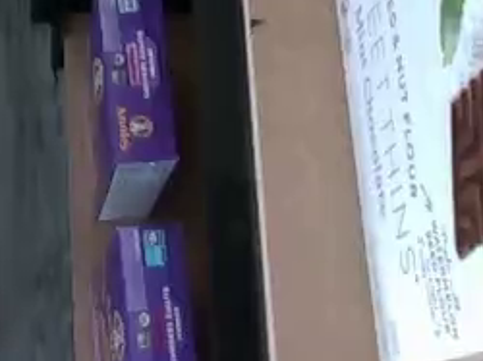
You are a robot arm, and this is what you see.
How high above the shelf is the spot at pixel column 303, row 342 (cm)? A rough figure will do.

roughly 0 centimeters

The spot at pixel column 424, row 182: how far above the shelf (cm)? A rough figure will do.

roughly 5 centimeters

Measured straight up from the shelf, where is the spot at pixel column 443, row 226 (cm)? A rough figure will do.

roughly 6 centimeters

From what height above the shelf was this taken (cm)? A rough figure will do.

roughly 31 centimeters

